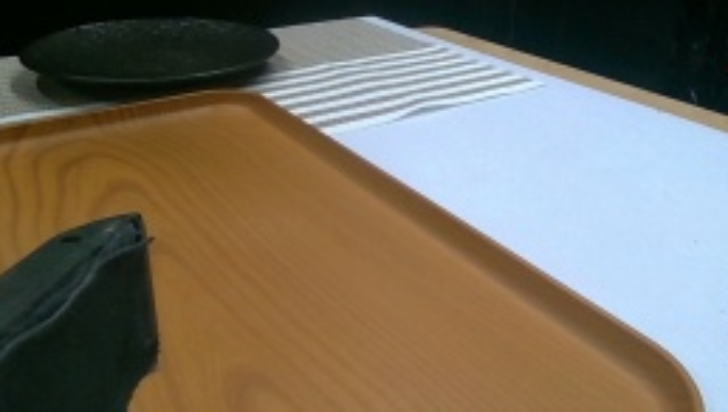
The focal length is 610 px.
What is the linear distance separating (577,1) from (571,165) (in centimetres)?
124.7

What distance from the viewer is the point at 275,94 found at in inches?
19.22

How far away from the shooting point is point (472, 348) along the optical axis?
0.751ft

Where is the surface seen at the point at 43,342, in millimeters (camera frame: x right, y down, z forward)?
(-33, 14, 64)

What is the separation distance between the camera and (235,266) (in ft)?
0.897

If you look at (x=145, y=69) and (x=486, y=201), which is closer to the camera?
(x=486, y=201)

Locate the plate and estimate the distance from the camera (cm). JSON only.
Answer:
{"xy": [145, 52], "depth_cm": 56.4}

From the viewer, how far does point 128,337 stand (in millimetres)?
81

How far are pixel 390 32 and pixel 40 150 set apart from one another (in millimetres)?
410

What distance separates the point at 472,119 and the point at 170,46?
301 mm

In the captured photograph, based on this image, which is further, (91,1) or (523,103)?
(91,1)

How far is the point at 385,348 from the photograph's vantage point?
228 mm

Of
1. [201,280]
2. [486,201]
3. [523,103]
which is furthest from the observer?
[523,103]

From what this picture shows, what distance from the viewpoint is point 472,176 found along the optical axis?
36.6 cm

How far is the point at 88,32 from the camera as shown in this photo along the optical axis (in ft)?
1.942

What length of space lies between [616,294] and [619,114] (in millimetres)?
248

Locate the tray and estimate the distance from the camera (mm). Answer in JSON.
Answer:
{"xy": [218, 266], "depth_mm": 273}

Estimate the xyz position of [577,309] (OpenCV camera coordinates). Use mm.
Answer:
(83, 40, 235)

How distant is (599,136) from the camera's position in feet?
1.395
